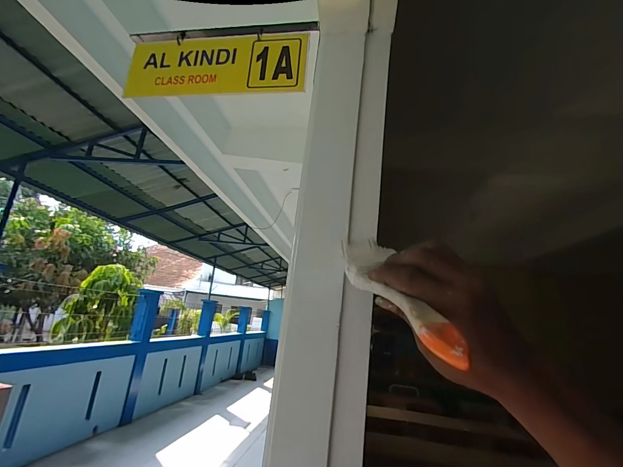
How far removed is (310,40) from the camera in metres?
0.510

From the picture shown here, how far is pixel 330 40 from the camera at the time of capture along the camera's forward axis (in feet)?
1.550

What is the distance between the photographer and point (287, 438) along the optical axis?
33.3 centimetres

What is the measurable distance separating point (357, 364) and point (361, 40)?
437mm

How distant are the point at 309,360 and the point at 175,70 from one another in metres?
0.499

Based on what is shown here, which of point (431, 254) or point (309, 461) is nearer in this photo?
point (431, 254)

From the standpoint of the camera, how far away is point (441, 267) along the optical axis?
260 mm

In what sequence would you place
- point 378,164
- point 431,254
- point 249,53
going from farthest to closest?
1. point 249,53
2. point 378,164
3. point 431,254

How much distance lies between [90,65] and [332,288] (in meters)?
2.262

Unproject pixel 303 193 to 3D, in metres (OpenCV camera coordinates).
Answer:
(-0.010, -0.050, 0.402)

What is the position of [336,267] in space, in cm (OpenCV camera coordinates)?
(2.9, 4.1, 37.4)

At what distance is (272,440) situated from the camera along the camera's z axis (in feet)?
1.100

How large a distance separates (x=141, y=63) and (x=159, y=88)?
0.068 m

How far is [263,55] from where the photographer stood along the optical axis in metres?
0.512

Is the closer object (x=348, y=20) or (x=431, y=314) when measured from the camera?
(x=431, y=314)

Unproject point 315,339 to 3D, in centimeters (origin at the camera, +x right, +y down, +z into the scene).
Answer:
(0.5, 11.8, 35.7)

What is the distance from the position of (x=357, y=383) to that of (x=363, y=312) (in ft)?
0.247

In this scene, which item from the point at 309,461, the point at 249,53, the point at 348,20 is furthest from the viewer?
the point at 249,53

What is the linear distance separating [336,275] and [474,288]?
0.511 ft

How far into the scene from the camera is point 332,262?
0.376 metres

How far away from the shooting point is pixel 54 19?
1618 millimetres

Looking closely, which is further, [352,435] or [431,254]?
[352,435]

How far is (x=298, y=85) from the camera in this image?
486 millimetres
